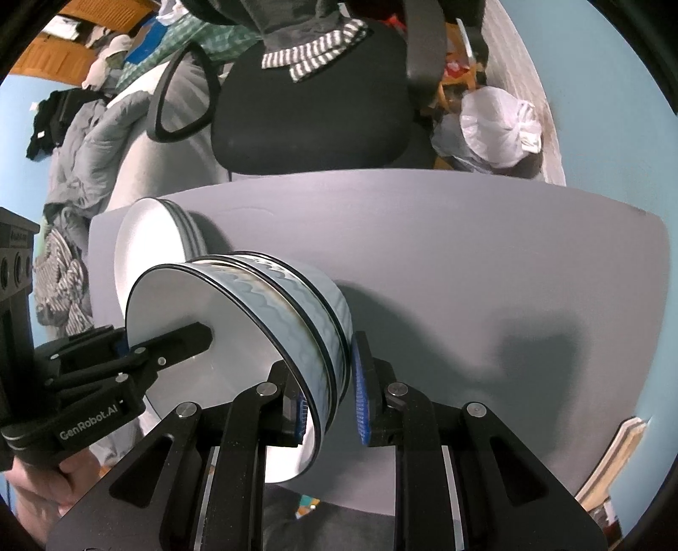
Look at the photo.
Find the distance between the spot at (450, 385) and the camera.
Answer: Approximately 195 millimetres.
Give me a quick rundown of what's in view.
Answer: A black gripper is at a stack of bowls with dark rims on a grey table, with more white dishes stacked behind it. A black chair with clothing on it sits across the table, next to a white plastic bag. Piles of clothes and fabric are off to the left, and the walls are light blue.
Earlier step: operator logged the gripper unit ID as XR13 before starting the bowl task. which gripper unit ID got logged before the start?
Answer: XR13
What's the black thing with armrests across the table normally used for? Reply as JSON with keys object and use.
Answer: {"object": "office chair", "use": "sitting at a desk or table"}
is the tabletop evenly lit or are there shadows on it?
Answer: Shadows on it
